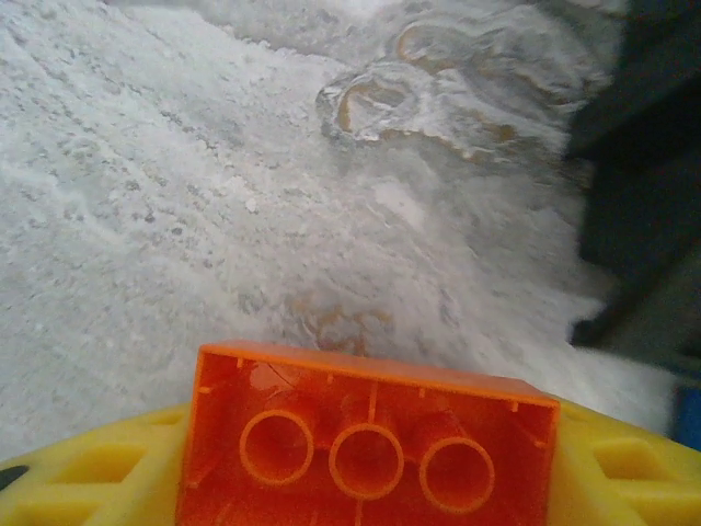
Q1. Find the distance between the point at column 66, row 323 and the camera. Reply in plain English.
A1. The distance between the lens and the point at column 66, row 323 is 111 mm.

Q2. The point at column 483, row 256 or the point at column 352, row 452: which one is farther away from the camera? Reply in plain English.
A2. Of the point at column 483, row 256 and the point at column 352, row 452, the one farther from the camera is the point at column 483, row 256.

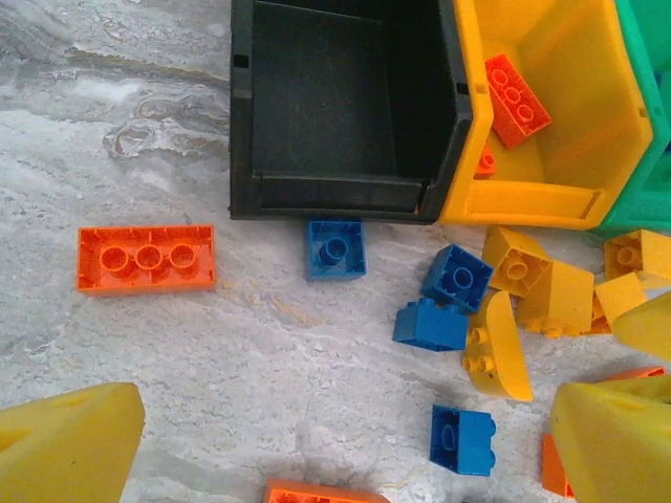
Q3. Find the distance between the point at column 619, row 292 and the camera. Reply in plain English.
A3. The distance between the lens and the point at column 619, row 292 is 266 mm.

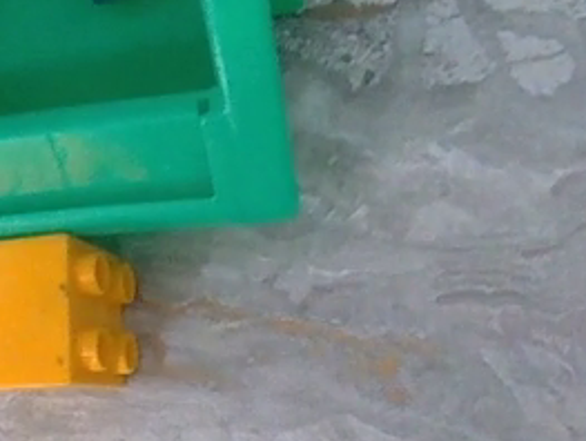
Q4. Find the distance between the point at column 473, row 317 and the camera. Reply in plain English.
A4. The distance between the lens and the point at column 473, row 317 is 190 mm.

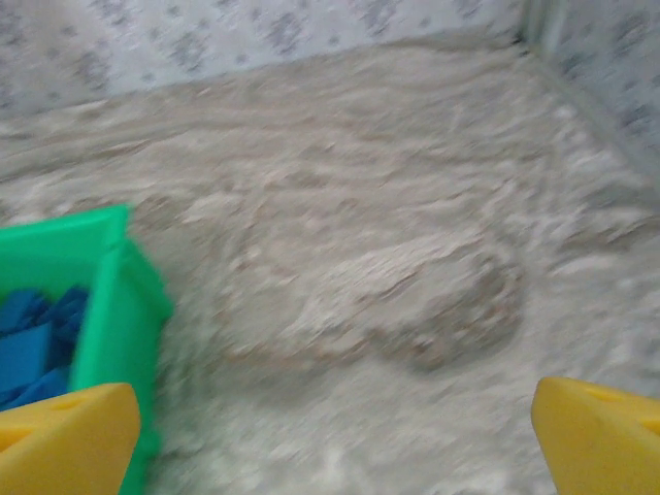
Q5. Find the distance between the point at column 165, row 257 and the camera. Reply in plain English.
A5. The distance between the lens and the point at column 165, row 257 is 322 mm.

